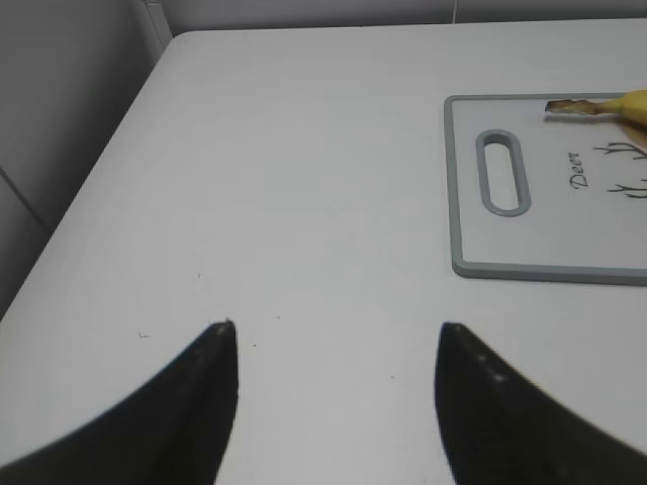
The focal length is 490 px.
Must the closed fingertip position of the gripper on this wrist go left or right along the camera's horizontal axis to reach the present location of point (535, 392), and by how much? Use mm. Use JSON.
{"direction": "right", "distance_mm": 34}

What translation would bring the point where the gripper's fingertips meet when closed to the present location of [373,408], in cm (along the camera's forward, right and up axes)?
(21.6, 3.0, -9.1)

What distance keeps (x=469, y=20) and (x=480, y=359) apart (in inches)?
25.52

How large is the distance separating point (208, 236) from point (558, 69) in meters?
0.42

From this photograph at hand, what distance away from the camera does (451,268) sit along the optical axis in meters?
0.40

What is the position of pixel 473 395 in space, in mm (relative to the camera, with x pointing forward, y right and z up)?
(92, 27, -32)

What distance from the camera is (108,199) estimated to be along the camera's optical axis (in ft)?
1.64

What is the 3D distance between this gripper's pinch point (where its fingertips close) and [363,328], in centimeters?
26.0

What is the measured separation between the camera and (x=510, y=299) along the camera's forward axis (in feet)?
1.24

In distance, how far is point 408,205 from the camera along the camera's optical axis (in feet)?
1.47

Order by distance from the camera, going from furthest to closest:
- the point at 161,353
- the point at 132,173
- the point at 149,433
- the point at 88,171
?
the point at 88,171 → the point at 132,173 → the point at 161,353 → the point at 149,433

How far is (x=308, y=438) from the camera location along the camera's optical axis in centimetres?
32.8

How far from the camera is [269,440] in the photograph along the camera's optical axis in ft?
1.08

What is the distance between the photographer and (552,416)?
7.8 cm

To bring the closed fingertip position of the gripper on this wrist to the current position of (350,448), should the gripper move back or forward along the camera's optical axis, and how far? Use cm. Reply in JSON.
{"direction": "forward", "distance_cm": 20.1}

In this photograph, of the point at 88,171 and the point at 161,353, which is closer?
the point at 161,353

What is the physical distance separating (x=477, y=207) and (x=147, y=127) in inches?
14.81

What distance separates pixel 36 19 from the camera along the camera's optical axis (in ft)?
1.66

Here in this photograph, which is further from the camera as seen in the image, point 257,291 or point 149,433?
point 257,291

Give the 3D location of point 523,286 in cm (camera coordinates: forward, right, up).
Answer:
(38.4, 15.2, -4.7)

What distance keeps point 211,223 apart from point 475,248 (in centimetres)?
23.6

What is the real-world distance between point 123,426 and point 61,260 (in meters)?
0.43

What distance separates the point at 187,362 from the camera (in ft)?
0.32

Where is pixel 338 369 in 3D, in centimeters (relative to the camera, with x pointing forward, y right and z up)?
(35.6, 0.9, -10.4)

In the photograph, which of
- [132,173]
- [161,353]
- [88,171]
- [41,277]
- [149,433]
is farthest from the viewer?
[88,171]

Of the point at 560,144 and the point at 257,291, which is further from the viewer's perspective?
the point at 560,144

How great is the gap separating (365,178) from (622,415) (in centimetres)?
27.6
